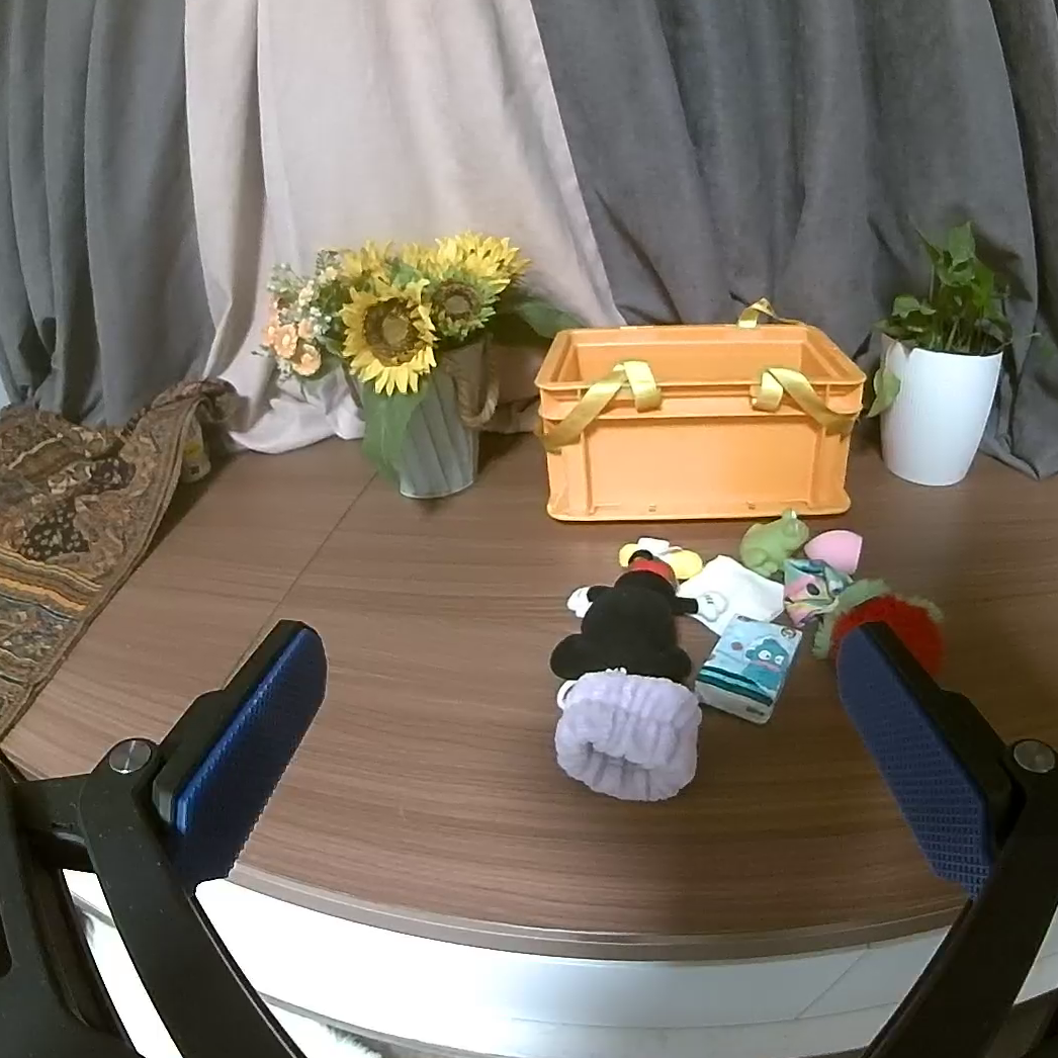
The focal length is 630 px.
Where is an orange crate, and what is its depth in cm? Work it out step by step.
Location: (696, 419)
Edges: (539, 427), (857, 418)
Size in the image = √((857 − 539)² + (427 − 418)²) = 318 px
Actual size ≈ 28.3 cm
Distance = focal length × actual size ÷ size in the image = 630 × 28.3 ÷ 318 = 56.1 cm
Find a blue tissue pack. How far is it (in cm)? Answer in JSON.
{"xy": [741, 667], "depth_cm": 37.5}
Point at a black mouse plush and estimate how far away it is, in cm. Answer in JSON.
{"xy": [625, 626], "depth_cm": 40.4}
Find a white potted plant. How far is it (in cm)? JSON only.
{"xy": [939, 388], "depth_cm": 54.7}
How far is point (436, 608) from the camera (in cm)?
49.4
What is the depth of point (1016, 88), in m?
0.470
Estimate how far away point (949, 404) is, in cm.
55.1
